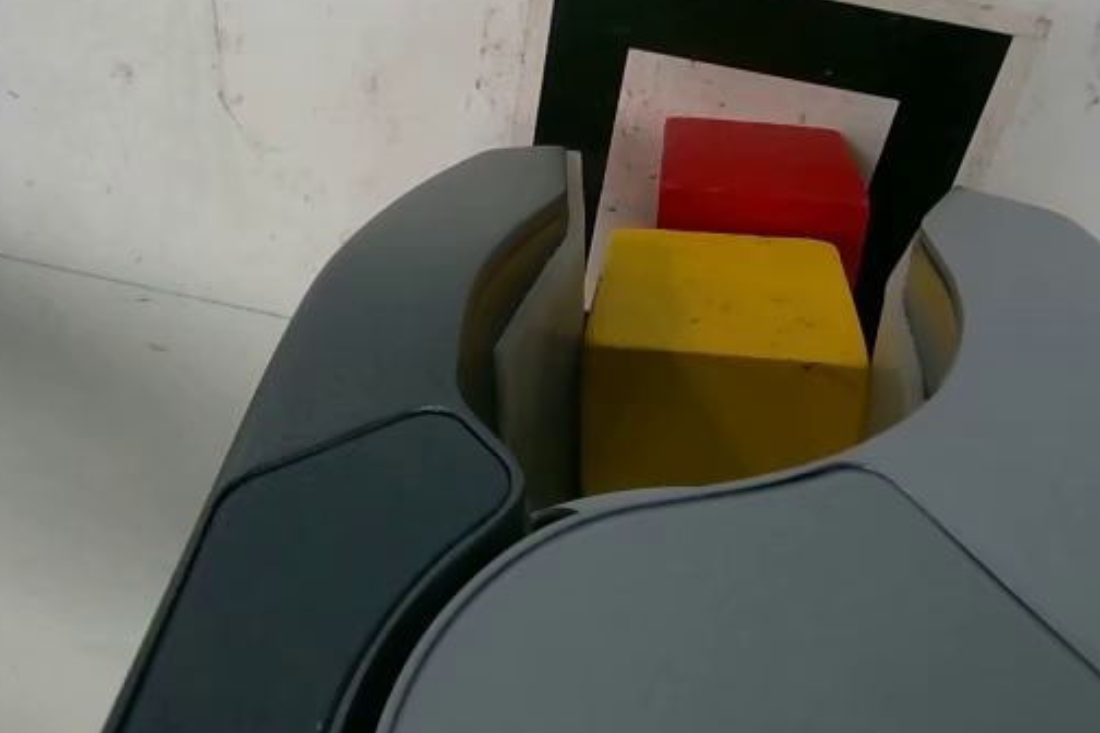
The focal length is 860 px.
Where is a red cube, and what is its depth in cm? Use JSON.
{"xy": [738, 177], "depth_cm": 16.8}
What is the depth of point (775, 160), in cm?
17.6
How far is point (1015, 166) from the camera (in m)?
0.192
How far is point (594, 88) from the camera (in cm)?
19.7
